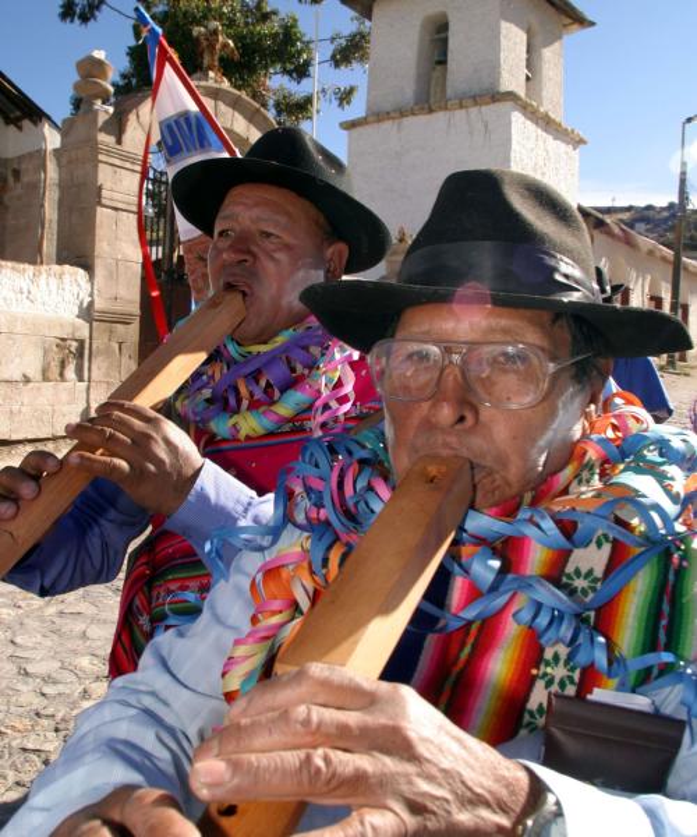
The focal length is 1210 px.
the wooden flute at x=365, y=610 depth estimate:
0.79 m
the wooden flute at x=365, y=610 physical width:
0.06 m
